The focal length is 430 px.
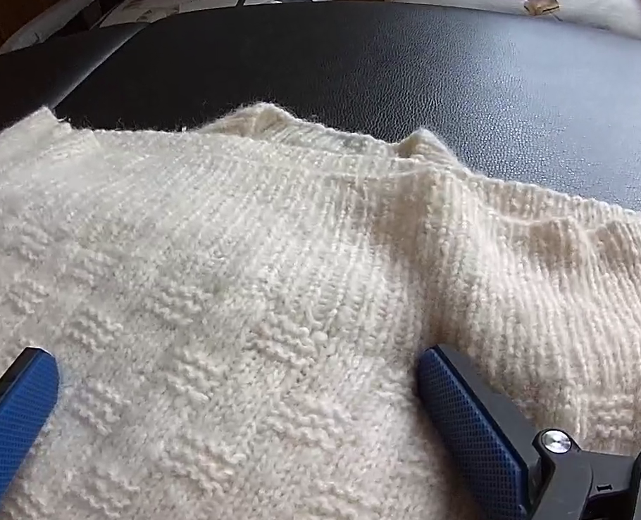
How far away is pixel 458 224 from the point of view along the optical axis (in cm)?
13.6

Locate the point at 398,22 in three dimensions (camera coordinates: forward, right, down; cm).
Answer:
(33.1, 7.5, -19.9)

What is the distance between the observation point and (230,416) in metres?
0.11

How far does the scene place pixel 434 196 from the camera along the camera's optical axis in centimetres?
14.5

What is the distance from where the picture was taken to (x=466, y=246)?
0.13 meters

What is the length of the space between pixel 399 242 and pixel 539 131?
144mm

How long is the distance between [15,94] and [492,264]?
0.50 metres

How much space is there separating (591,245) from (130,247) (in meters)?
0.17

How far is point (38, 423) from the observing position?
0.307 ft

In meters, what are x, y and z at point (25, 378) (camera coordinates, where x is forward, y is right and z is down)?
(0.091, -0.074, 0.033)

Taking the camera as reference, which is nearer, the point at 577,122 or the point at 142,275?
the point at 142,275

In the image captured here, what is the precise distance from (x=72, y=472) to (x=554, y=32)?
422 millimetres

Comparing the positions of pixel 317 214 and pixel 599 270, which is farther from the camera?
pixel 317 214

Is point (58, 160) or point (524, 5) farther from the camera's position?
point (524, 5)

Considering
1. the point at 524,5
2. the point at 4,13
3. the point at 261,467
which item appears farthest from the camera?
the point at 4,13

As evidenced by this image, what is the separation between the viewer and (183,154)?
0.20m

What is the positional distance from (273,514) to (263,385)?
38mm

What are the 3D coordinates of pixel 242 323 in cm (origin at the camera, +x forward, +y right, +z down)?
(13.2, -2.4, 2.0)

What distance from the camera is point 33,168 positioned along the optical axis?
192 millimetres

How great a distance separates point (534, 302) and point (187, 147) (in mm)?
169

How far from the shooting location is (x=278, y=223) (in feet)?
0.53

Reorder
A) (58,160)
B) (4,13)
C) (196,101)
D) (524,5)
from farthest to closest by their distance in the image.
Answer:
1. (4,13)
2. (524,5)
3. (196,101)
4. (58,160)

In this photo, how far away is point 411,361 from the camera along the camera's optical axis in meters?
0.12
